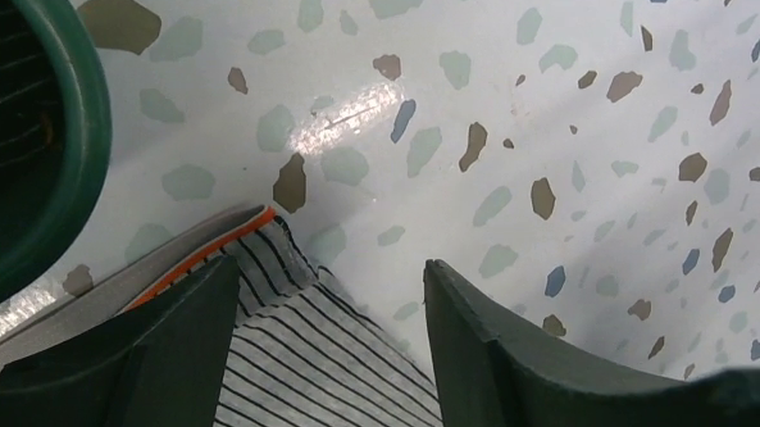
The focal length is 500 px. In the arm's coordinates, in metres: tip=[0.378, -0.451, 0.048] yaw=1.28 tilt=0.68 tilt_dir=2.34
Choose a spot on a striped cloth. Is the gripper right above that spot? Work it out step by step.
Striped cloth: pixel (326, 405)
Going straight down, the gripper lands at: (300, 231)
Error right in the picture: about 0.010 m
Error up in the picture: about -0.078 m
Picture right, in the arm's axes = (cos(yaw), sin(yaw)) = (cos(1.28), sin(1.28)) = (0.287, 0.958)
Picture up, in the arm's axes = (-sin(yaw), cos(yaw)) = (-0.958, 0.287)
Move = error right * picture right + error up * picture up = 0.010 * (0.287, 0.958) + (-0.078) * (-0.958, 0.287) = (0.078, -0.013) m
Target = tip + move = (0.378, -0.451) + (0.078, -0.013) = (0.456, -0.464) m
Length of the move = sqrt(0.078^2 + (-0.013)^2) = 0.079 m
Lined up (within 0.02 m)? 0.079 >= 0.02, so no
